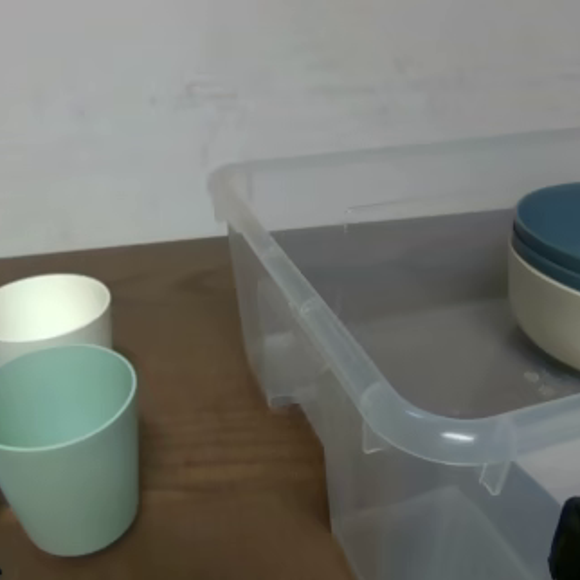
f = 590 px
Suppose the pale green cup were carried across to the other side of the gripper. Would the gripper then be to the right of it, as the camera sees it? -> no
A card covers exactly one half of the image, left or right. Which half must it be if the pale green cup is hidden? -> left
